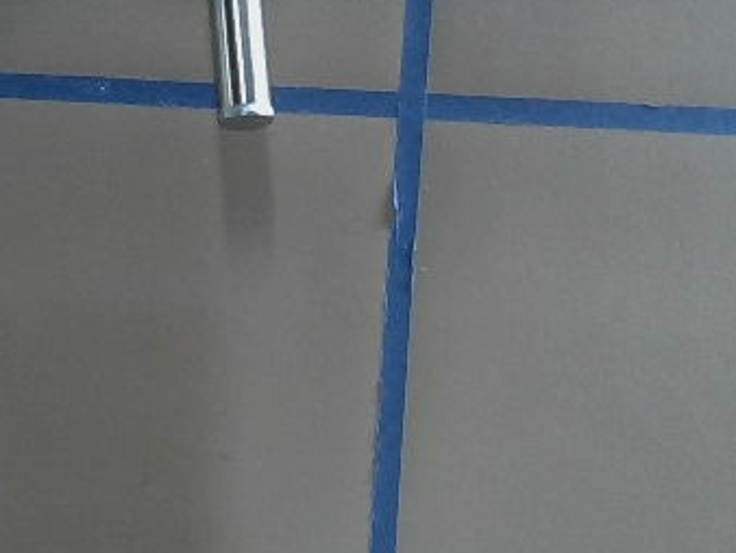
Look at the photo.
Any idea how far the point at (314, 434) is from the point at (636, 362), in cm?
12.4 cm

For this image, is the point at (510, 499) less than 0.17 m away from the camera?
No

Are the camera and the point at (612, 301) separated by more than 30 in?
No

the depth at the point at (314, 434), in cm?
38.2 cm

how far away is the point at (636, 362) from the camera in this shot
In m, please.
0.389 m

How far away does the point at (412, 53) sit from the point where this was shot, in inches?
15.2 in

